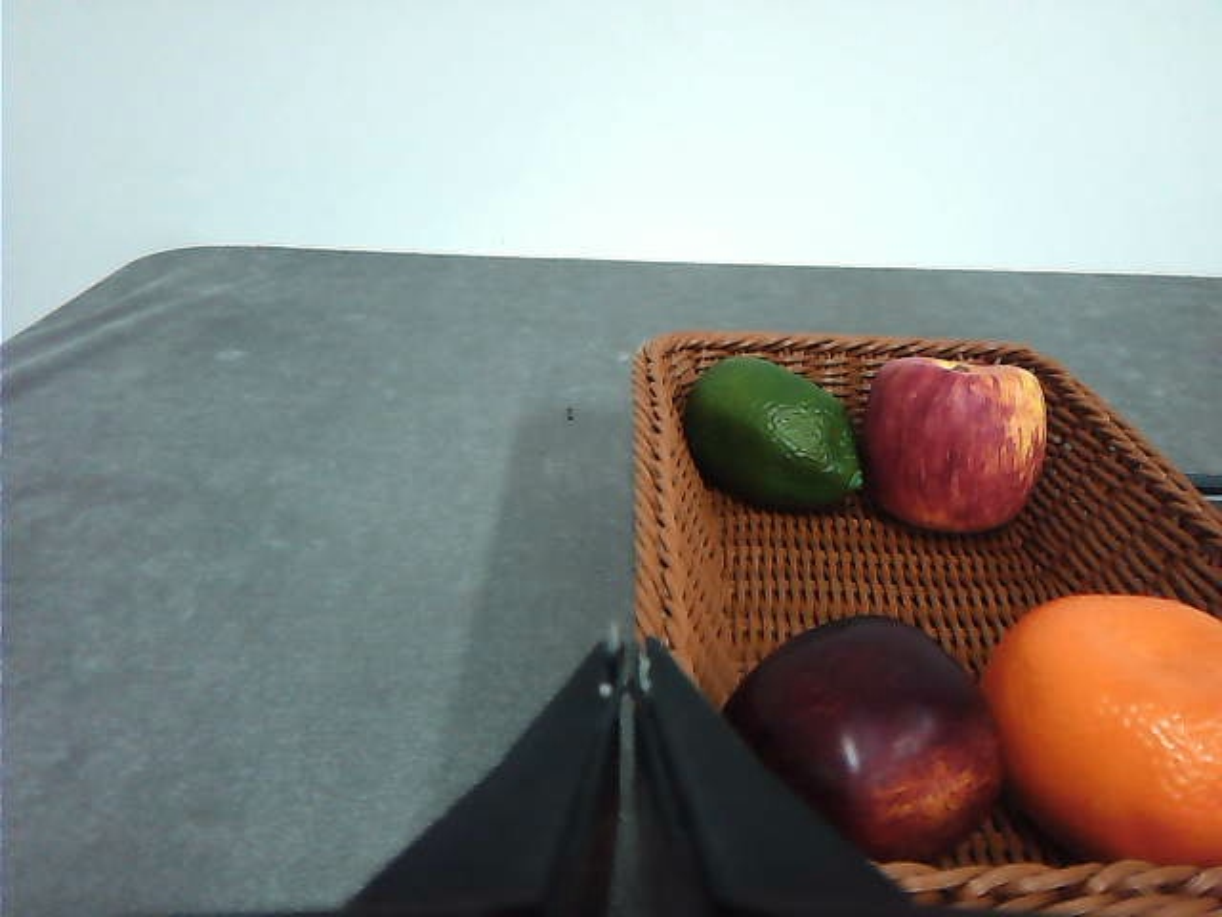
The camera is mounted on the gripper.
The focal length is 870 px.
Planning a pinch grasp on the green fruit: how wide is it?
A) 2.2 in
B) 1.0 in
A
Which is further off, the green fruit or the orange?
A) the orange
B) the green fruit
B
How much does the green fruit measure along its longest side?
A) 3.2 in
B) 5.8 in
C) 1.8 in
A
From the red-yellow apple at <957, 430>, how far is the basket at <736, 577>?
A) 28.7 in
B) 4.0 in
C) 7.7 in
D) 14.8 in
B
